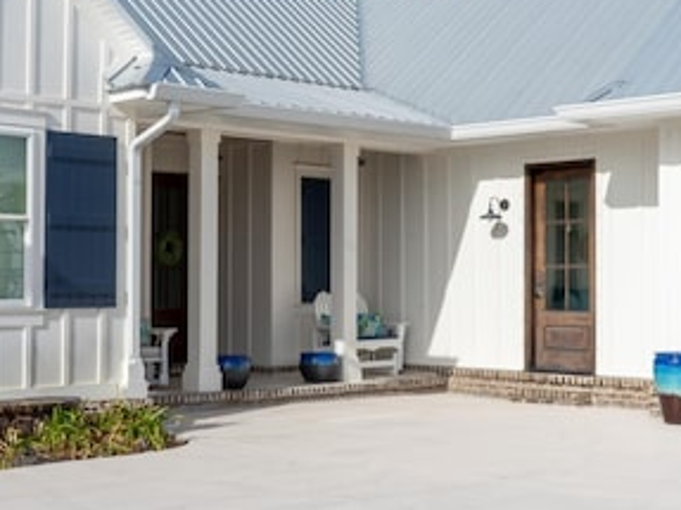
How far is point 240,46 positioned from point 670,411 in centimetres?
648

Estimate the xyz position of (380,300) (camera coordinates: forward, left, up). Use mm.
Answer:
(16327, -510, -573)

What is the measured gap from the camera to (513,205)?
14.9 m

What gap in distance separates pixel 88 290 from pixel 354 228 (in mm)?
4344

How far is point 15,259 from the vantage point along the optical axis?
10644mm

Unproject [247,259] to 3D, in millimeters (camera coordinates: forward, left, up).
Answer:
(16081, 1165, -60)

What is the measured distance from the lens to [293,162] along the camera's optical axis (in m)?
16.0

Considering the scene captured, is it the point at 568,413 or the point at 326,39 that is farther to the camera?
the point at 326,39

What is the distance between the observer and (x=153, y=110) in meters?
11.4

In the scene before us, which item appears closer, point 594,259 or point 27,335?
point 27,335

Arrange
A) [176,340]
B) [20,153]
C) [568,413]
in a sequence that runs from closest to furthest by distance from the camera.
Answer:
[20,153] < [568,413] < [176,340]

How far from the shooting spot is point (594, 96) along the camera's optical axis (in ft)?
42.0

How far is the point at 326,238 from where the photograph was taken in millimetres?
16392

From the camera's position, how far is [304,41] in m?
16.5

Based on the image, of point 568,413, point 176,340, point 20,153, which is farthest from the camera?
point 176,340

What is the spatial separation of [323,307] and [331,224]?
110 cm

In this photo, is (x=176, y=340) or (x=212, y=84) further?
(x=176, y=340)

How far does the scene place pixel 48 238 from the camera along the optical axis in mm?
10823

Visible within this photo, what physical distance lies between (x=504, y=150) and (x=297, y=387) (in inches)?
147

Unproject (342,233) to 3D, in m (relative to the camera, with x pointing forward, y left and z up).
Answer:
(14.59, -0.02, 0.24)

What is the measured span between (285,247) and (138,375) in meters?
4.74

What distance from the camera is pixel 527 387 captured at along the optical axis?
14.4 meters

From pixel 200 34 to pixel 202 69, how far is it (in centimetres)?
96
